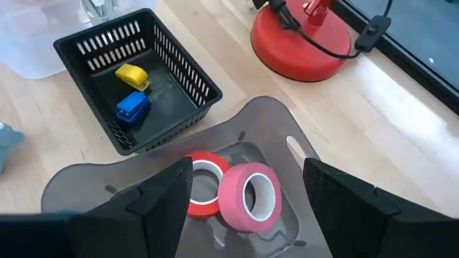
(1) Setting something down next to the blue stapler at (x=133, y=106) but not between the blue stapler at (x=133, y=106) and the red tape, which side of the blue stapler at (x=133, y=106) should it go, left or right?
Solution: Left.
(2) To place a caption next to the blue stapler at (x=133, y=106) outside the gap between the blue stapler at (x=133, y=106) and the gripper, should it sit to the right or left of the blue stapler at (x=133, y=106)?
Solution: Left.
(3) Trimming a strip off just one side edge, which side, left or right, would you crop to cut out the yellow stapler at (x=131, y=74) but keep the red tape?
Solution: Left.
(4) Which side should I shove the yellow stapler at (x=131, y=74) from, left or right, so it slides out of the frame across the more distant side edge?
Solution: Left.
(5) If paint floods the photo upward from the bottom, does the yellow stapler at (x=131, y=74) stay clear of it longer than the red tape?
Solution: Yes.
